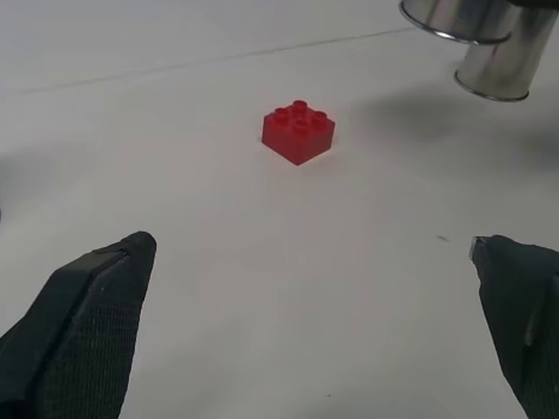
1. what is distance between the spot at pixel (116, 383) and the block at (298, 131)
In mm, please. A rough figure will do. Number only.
206
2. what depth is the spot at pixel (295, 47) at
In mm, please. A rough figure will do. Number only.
395
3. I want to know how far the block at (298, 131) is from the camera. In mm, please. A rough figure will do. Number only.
267
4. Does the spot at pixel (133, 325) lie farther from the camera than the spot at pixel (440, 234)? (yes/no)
No.
